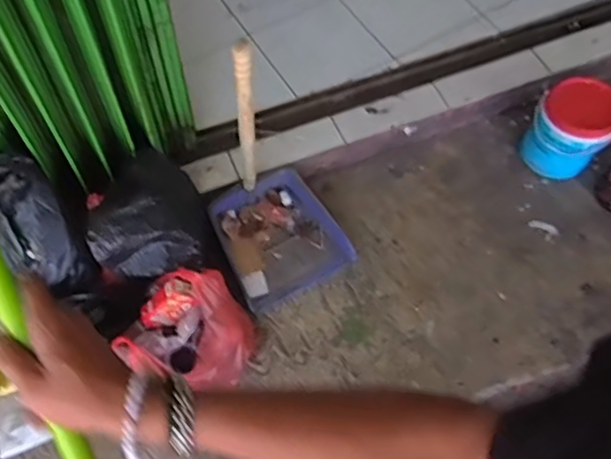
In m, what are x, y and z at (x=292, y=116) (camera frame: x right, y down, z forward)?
(-0.041, -0.304, 1.625)

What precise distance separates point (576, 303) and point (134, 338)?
102.5 cm

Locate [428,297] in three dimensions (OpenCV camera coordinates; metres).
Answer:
(0.290, 0.166, 1.502)

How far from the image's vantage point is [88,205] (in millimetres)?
1278

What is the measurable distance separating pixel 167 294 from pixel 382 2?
113.1 cm

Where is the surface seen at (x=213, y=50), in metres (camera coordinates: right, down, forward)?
(-0.280, -0.536, 1.782)

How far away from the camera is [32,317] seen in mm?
384

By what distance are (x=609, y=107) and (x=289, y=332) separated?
95.6 centimetres

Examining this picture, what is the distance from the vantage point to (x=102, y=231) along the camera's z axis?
1.184 meters

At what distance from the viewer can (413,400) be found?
1.380 ft

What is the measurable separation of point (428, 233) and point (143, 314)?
2.453 feet

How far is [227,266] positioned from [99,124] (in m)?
0.458

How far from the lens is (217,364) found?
50.16 inches

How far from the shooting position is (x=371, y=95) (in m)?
1.685

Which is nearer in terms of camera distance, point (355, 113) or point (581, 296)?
point (581, 296)

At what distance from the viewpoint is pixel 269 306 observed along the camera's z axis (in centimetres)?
147.5

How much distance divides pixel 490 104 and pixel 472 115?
0.179 feet

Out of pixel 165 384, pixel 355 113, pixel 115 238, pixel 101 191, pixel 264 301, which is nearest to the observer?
pixel 165 384

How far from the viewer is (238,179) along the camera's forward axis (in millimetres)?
1541

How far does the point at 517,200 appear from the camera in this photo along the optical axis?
165.5 cm

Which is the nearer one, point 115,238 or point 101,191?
point 115,238

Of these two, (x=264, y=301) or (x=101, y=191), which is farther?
(x=264, y=301)

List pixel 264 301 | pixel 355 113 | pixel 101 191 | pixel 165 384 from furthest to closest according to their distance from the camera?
pixel 355 113
pixel 264 301
pixel 101 191
pixel 165 384
